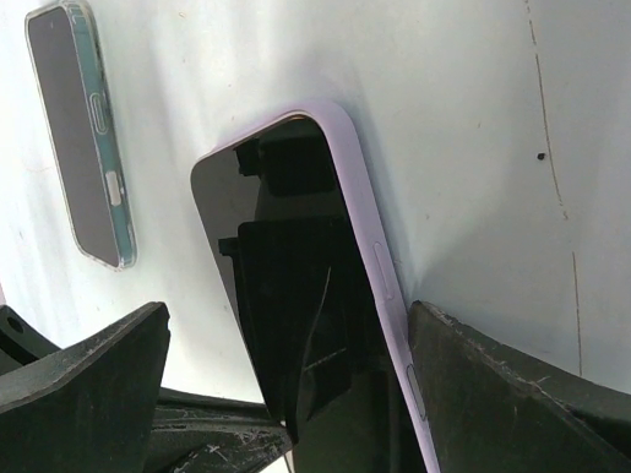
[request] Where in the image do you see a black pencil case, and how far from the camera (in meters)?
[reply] I can't tell, because I don't see any black pencil case.
[request] distance camera the phone case at x=80, y=131
[reply] It's roughly 0.268 m from the lens.
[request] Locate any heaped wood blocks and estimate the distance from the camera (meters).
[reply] I don't see any heaped wood blocks in this image.
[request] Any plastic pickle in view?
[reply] no
[request] Does the point at x=404, y=233 fall at a range of less than 0.2 m from the camera?
[reply] yes
[request] So how far away from us is the point at x=391, y=344 in this picture?
[reply] Looks like 0.150 m.
